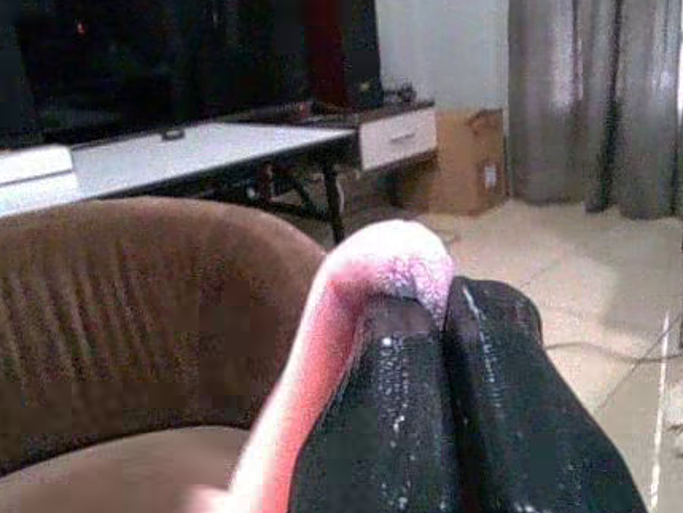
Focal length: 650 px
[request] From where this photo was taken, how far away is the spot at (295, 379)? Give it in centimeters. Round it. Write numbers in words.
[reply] ten centimetres
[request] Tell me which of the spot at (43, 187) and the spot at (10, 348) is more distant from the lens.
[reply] the spot at (43, 187)
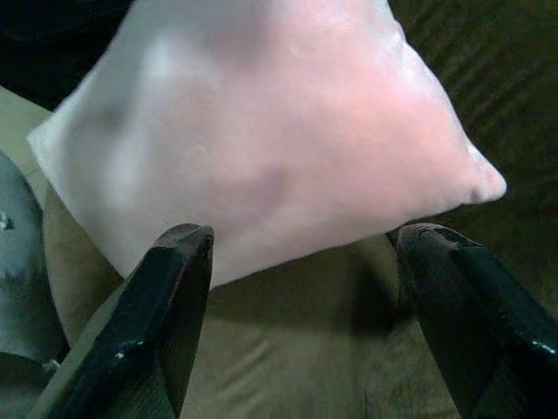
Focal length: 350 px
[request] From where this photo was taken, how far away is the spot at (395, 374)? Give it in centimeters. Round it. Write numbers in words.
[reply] forty-three centimetres
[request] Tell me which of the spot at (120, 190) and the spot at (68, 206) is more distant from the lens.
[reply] the spot at (68, 206)
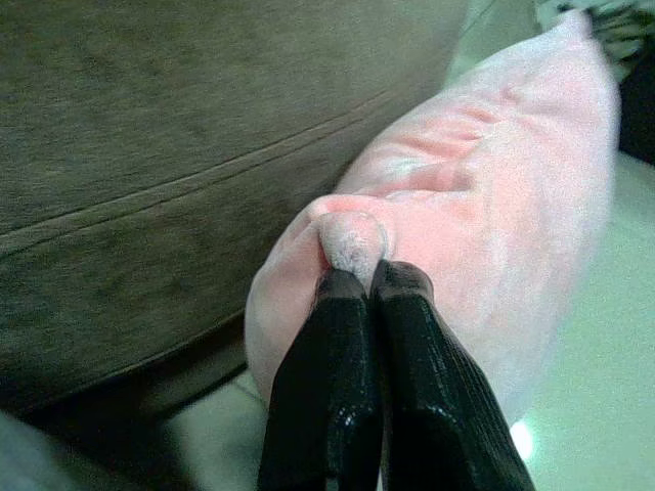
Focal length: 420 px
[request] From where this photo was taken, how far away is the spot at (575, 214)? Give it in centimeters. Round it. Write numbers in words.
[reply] nineteen centimetres
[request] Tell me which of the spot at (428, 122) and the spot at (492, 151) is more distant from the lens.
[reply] the spot at (428, 122)
